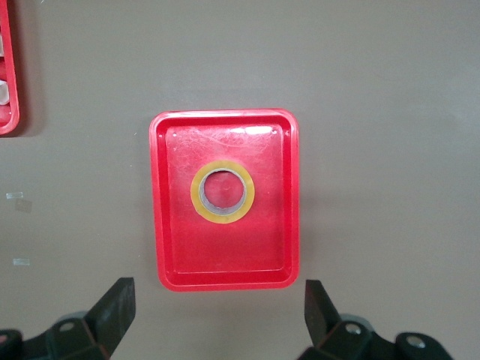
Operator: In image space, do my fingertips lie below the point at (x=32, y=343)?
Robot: No.
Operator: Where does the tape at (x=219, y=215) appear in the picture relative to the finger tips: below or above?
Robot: The tape at (x=219, y=215) appears above the finger tips in the picture.
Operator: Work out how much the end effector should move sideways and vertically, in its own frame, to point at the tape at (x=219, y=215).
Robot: Move 2.5cm to the left and 3.9cm down.
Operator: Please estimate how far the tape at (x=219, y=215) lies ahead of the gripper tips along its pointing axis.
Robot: About 33.9cm, forward only.
